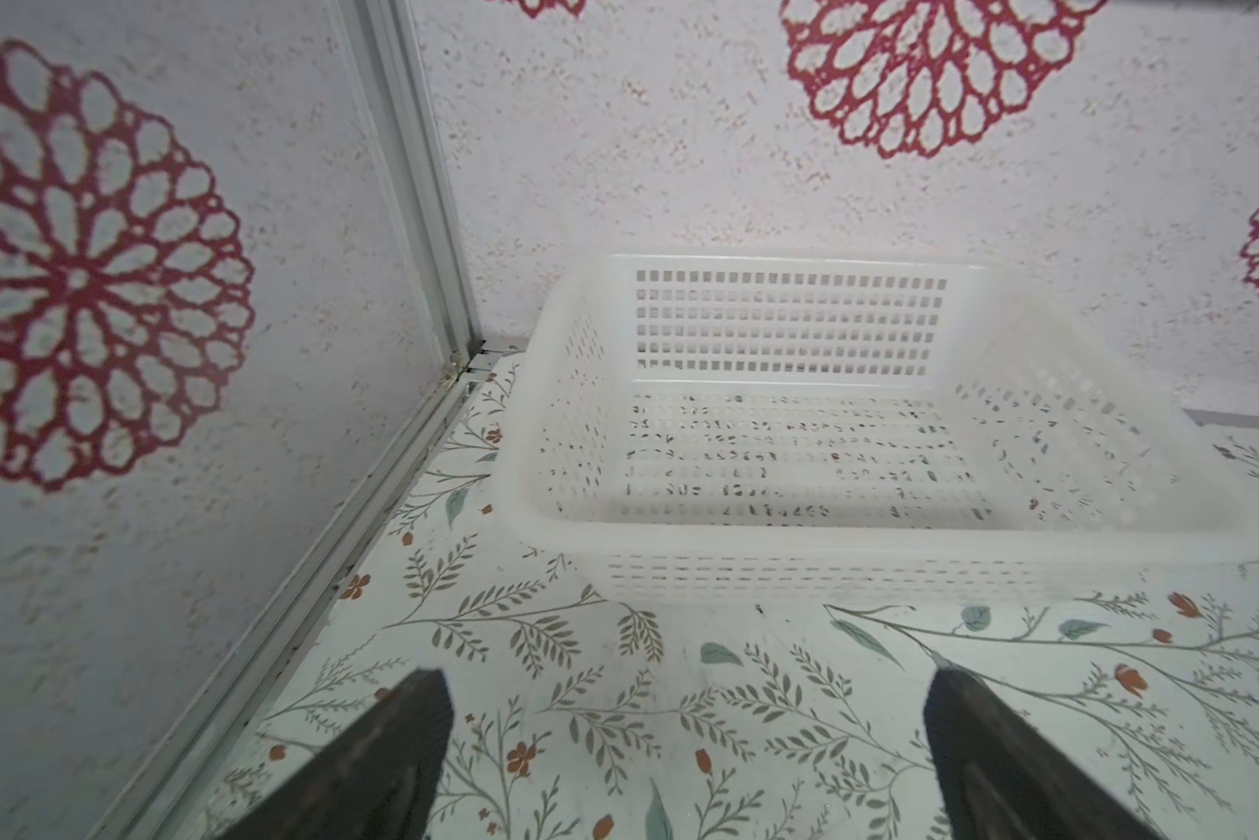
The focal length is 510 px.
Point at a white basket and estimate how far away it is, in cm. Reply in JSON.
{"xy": [779, 426], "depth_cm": 42.2}
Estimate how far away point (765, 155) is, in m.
0.412
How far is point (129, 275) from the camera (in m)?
0.246
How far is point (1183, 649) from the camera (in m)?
0.288
